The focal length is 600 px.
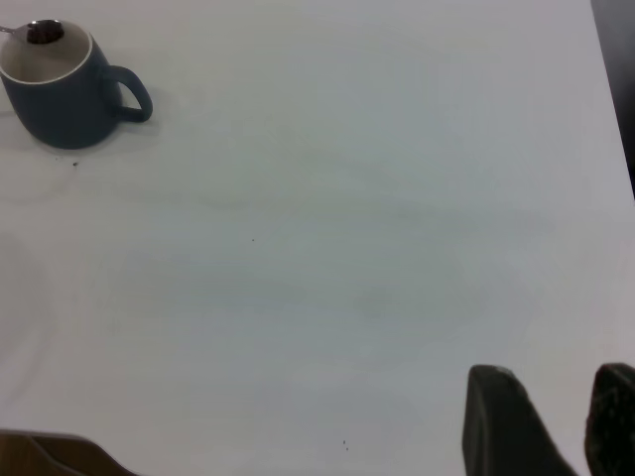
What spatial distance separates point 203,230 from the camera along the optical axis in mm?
536

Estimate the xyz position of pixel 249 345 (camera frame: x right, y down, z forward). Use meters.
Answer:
(-0.050, 0.082, 0.483)

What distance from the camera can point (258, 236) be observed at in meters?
0.53

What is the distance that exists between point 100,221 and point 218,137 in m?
0.14

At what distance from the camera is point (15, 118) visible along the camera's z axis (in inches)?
23.51

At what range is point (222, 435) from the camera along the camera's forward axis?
0.45 m

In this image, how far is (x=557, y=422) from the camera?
453mm

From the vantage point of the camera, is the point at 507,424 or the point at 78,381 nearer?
the point at 507,424

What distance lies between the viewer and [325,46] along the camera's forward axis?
25.39 inches

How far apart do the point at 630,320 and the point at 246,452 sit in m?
0.32

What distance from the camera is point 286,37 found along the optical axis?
25.66 inches

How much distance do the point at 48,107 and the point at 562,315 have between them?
464 mm

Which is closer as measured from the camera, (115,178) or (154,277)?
(154,277)

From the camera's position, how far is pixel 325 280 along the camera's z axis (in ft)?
1.68

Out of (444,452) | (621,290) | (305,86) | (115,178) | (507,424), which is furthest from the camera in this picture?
(305,86)

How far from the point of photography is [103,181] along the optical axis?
1.839 ft

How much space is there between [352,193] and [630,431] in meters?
0.45

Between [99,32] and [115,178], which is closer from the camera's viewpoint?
[115,178]

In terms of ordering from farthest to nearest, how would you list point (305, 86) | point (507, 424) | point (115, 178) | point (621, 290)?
point (305, 86), point (115, 178), point (621, 290), point (507, 424)

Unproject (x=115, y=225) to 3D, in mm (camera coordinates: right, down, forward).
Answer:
(-174, -16, 538)

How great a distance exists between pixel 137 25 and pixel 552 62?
1.449 ft

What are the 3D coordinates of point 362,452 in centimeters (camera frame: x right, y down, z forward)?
(3.7, 15.3, 44.3)

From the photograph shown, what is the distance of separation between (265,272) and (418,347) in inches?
5.57
